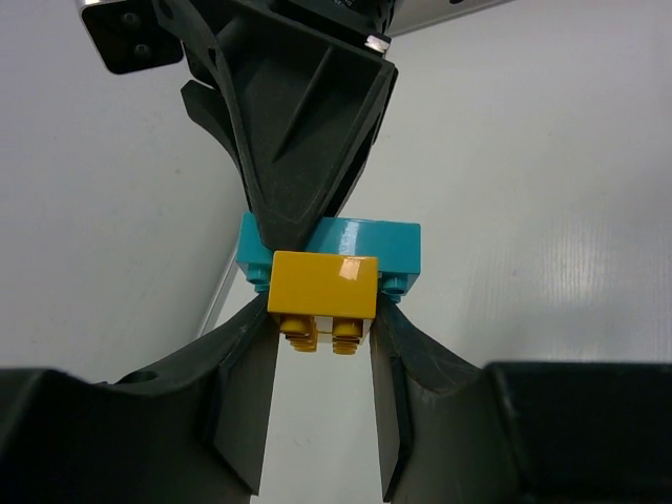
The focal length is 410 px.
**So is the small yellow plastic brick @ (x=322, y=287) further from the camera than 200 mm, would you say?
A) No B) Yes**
A

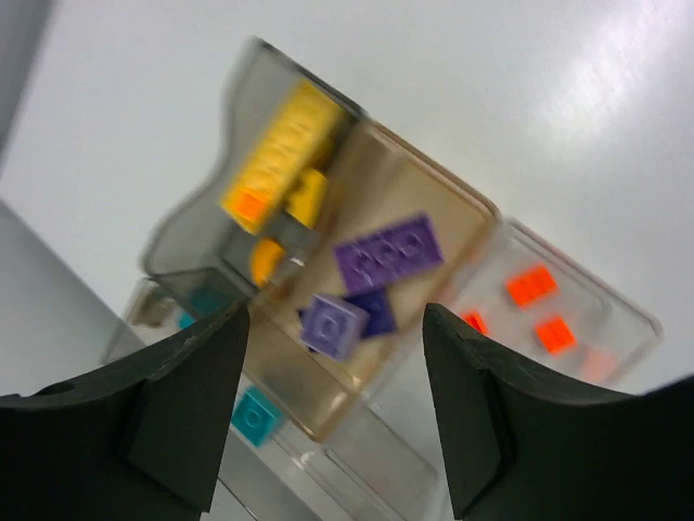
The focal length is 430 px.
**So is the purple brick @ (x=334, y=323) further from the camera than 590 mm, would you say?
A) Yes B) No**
B

